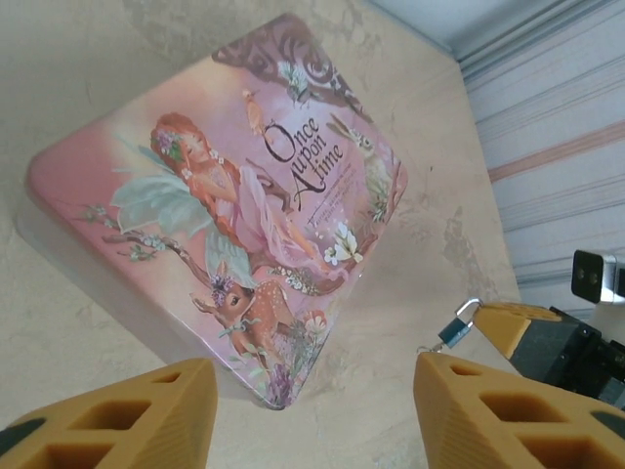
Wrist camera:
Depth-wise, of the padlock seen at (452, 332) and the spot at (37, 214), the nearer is the spot at (37, 214).
